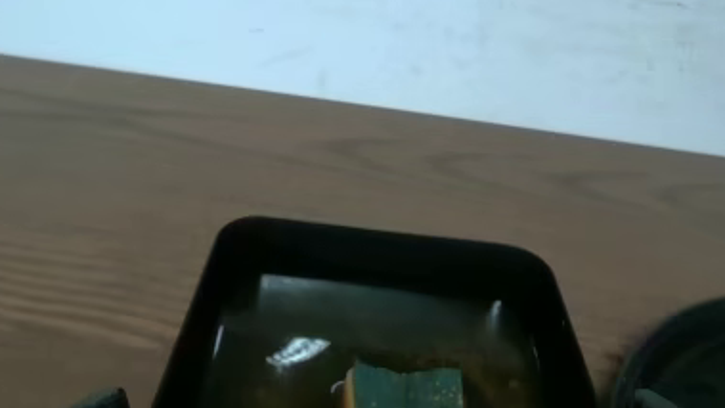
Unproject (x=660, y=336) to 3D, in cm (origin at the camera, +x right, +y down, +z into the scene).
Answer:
(17.2, 7.6, 35.3)

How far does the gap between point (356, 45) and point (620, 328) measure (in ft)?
1.138

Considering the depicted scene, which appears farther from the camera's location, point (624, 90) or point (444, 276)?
point (624, 90)

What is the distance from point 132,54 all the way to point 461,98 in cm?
32.1

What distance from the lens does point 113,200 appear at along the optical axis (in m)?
0.424

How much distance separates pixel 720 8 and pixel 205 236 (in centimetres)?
48.8

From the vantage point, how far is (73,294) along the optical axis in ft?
1.123

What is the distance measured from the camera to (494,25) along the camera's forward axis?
1.857 feet

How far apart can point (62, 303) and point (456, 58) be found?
40.1 centimetres

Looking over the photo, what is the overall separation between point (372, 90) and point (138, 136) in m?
0.223

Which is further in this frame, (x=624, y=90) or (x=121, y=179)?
(x=624, y=90)

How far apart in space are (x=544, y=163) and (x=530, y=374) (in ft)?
0.887

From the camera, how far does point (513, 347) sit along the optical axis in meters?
0.342

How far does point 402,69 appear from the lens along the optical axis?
1.946ft

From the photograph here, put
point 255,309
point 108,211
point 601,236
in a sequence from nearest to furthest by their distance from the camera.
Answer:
1. point 255,309
2. point 108,211
3. point 601,236

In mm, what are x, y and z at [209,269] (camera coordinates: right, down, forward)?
(-77, 33, 314)

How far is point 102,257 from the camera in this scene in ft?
1.220

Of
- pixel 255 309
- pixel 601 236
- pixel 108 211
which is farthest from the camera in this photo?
pixel 601 236

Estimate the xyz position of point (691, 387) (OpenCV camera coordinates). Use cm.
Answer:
(18.0, 10.1, 33.4)

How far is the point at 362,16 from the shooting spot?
0.569m

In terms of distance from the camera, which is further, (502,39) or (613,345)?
(502,39)

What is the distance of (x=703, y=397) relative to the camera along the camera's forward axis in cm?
33.0

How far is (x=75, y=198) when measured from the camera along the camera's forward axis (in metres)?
0.418
